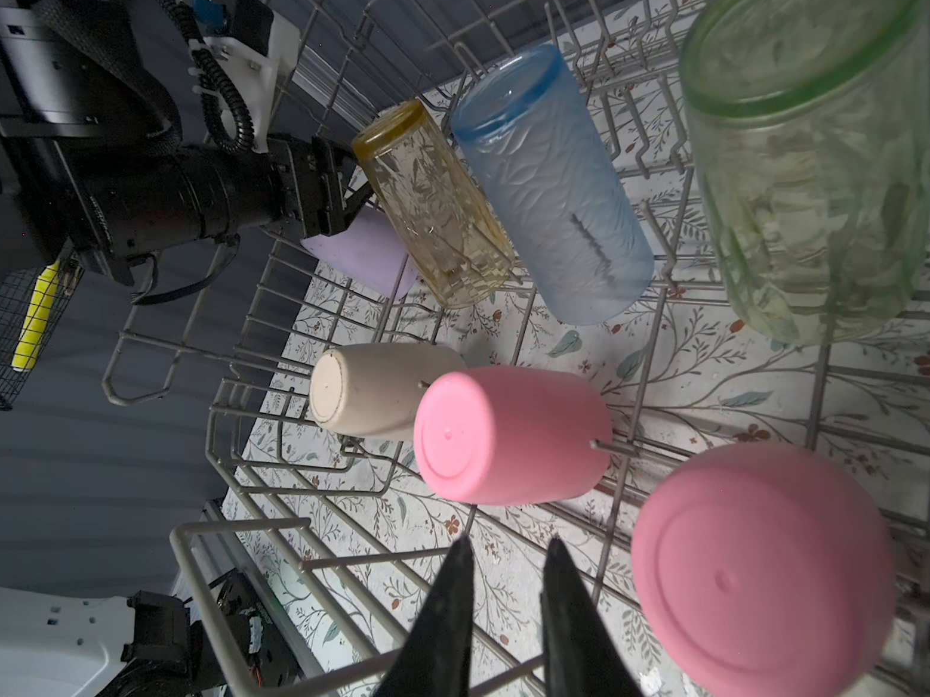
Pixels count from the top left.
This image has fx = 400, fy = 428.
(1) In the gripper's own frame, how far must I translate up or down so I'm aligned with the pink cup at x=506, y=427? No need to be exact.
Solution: 4 cm down
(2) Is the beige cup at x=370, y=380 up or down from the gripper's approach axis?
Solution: down
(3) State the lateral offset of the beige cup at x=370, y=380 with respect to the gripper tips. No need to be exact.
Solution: 10 cm left
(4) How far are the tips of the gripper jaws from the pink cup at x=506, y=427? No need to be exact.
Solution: 10 cm
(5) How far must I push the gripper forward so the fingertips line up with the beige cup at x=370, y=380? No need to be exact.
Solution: 17 cm
